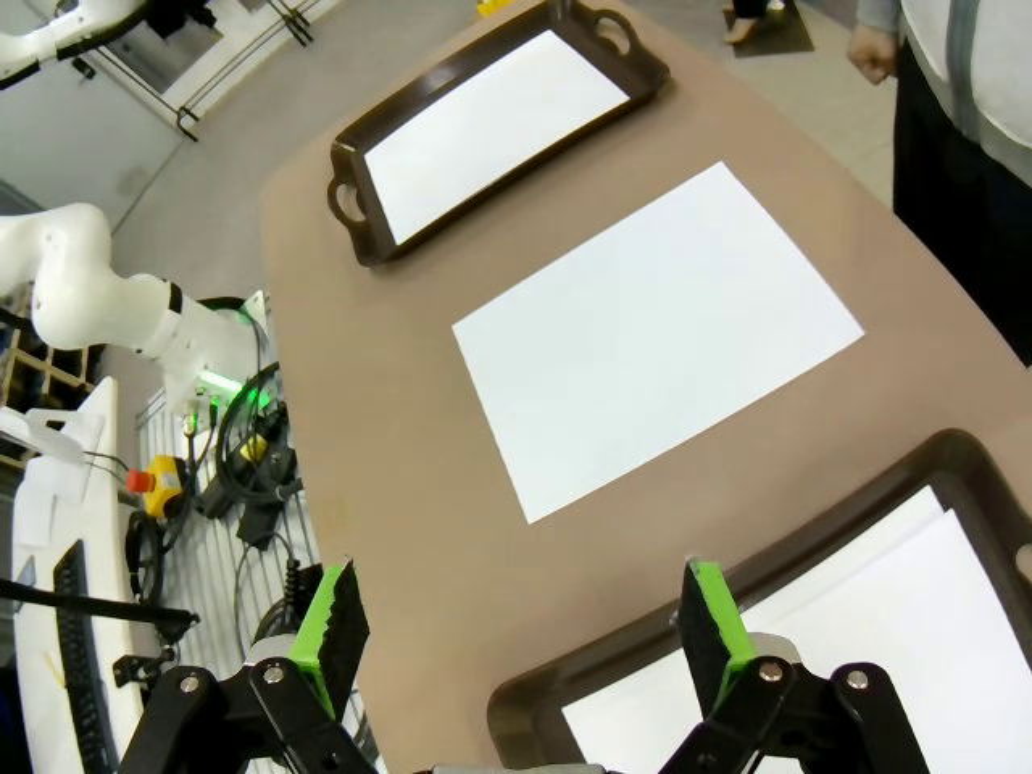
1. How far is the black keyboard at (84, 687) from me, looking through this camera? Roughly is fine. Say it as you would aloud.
twenty-eight inches
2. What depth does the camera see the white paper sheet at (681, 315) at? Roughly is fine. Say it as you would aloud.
eighteen inches
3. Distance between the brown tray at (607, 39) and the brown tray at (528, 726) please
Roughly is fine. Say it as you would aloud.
twenty-eight inches
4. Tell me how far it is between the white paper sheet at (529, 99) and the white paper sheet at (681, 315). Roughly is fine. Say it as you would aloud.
fourteen inches
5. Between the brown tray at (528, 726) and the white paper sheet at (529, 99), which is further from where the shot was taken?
the white paper sheet
